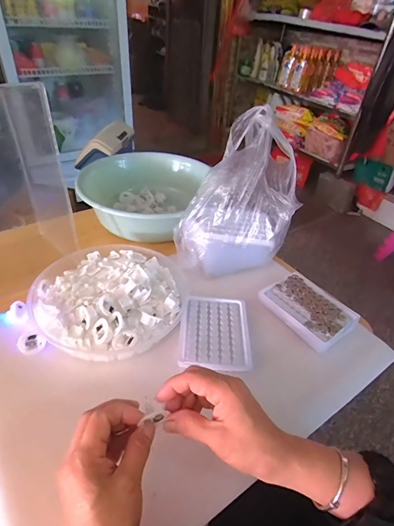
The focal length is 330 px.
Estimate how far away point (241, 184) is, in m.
0.485
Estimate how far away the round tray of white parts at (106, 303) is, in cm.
50.8
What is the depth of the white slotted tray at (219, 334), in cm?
48.1
